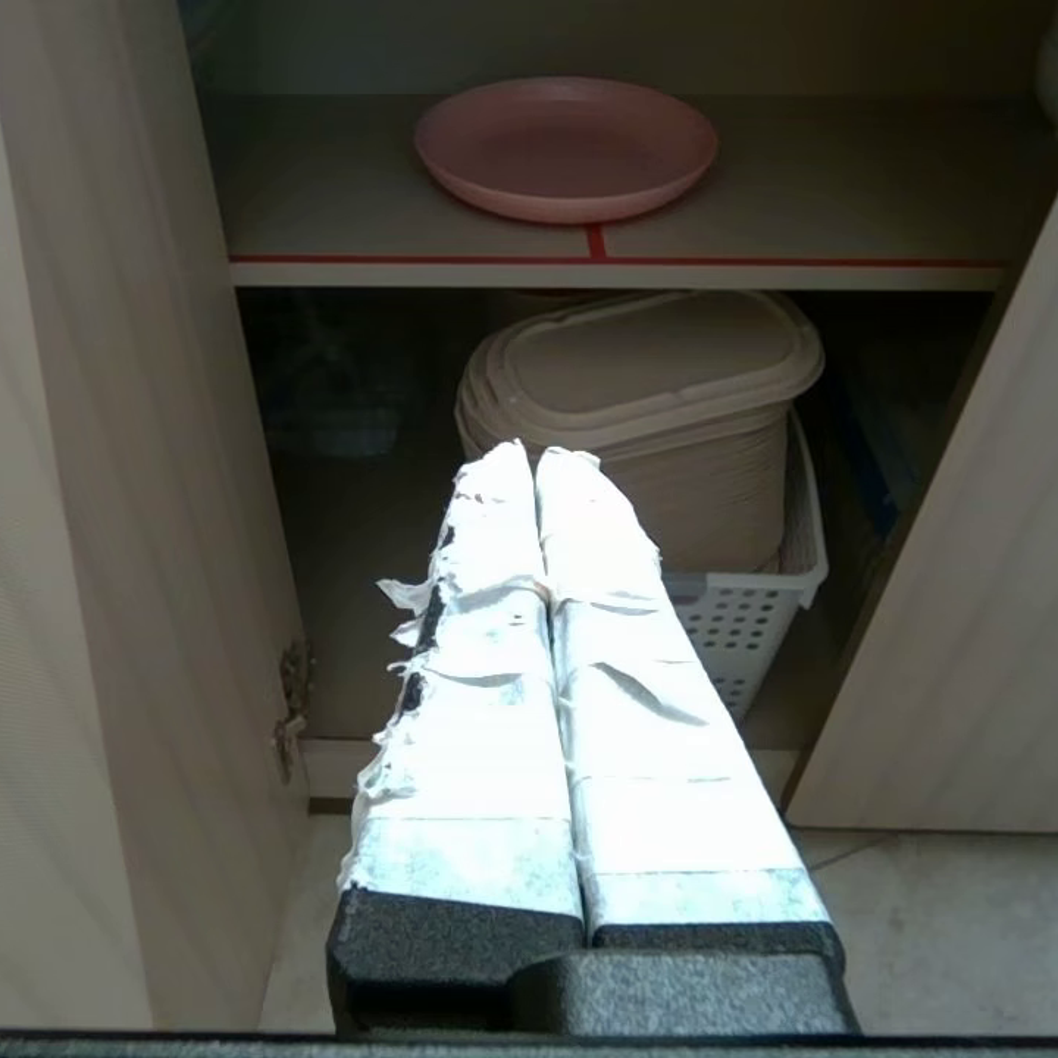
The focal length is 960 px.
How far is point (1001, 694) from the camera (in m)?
0.64
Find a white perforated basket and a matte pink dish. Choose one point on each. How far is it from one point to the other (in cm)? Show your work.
White perforated basket: pixel (735, 607), depth ~ 68.6 cm
Matte pink dish: pixel (551, 149), depth ~ 64.6 cm
Gap in the image plane ~ 34.2 cm
Depth gap = 68.6 - 64.6 = 4.0 cm
Distance = sqrt(gap in the image plane**2 + depth gap**2) = sqrt(34.2**2 + 4.0**2) = 34.4 cm
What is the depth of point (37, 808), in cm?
34.0
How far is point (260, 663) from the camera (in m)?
0.62
